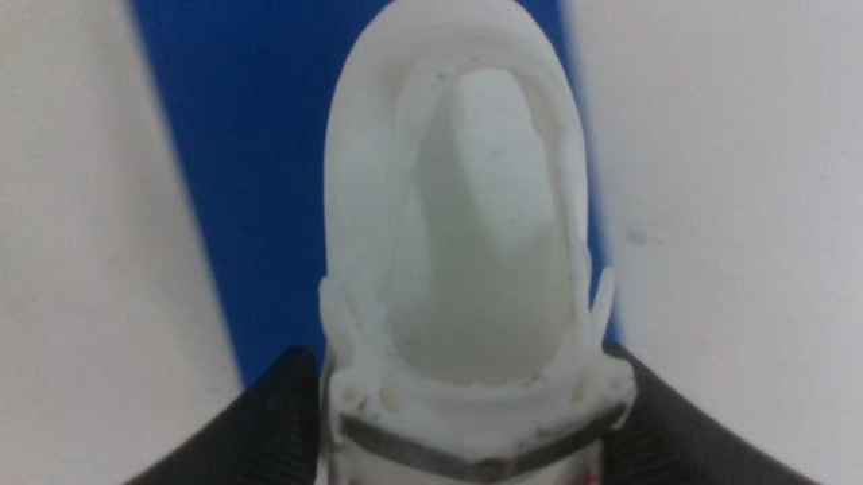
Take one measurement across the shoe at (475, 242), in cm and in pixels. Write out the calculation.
Real span ≈ 6.3 cm
Endpoints: (326, 242), (585, 242)
Apparent span = 585 - 326 = 259 px
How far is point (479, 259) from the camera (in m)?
0.131
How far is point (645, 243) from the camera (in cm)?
15.1
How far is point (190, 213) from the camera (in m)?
0.148
